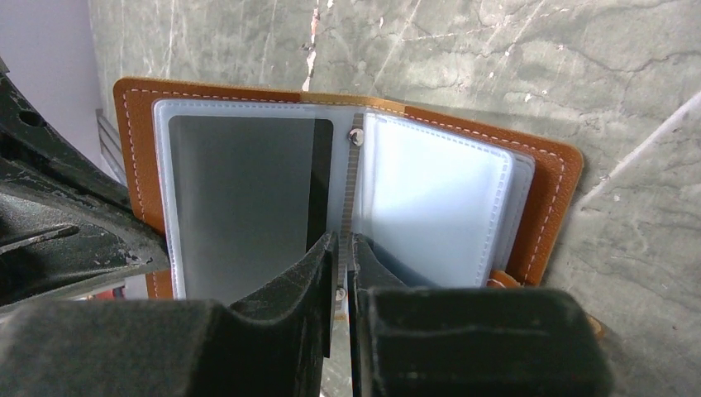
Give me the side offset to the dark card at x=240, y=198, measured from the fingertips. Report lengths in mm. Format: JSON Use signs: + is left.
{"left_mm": 37}
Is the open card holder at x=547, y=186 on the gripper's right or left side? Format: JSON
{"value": "right"}
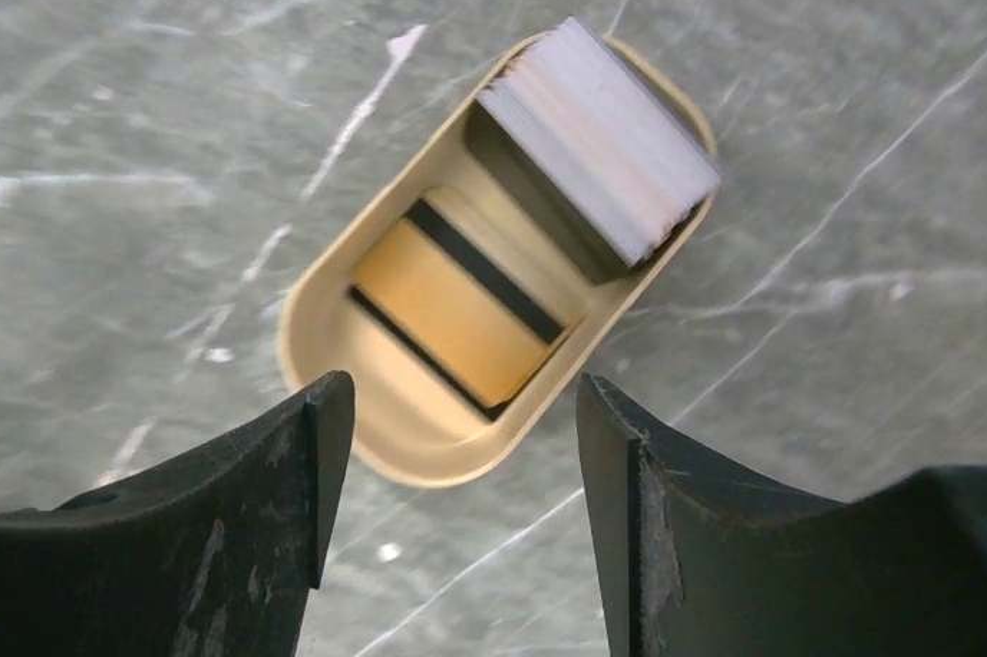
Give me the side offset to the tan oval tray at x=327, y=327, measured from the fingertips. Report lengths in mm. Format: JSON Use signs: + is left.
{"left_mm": 62}
